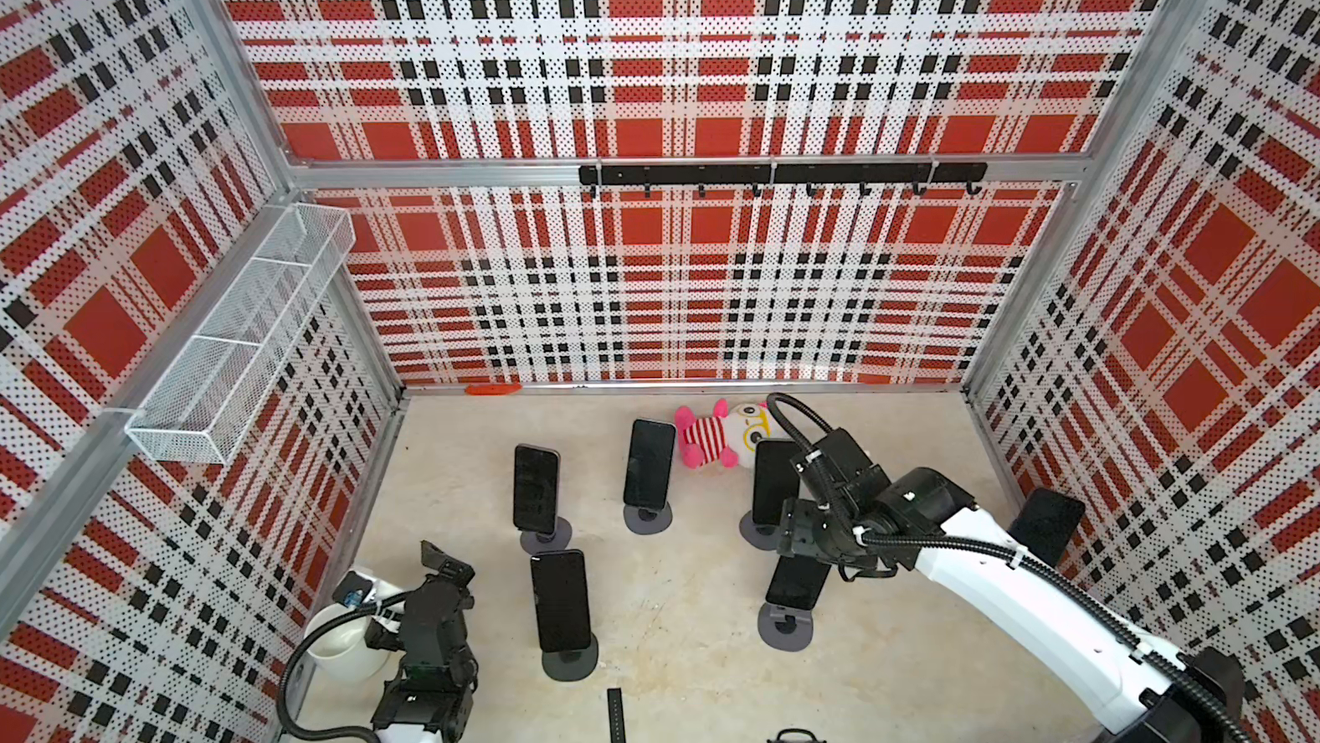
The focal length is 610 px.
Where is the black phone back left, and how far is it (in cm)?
(537, 467), 90.5 cm
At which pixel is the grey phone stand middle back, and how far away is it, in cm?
(646, 521), 103.0 cm
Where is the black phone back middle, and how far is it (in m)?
(648, 477), 0.963 m
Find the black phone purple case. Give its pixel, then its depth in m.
(563, 616), 0.827 m
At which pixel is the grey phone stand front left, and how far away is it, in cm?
(577, 663), 88.2 cm
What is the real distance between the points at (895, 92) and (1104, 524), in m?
0.700
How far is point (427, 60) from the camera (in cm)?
80.8
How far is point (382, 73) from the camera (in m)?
0.822
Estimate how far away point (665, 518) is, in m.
1.037
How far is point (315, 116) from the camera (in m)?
0.864
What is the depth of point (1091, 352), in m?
0.940
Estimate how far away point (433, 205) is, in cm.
97.2
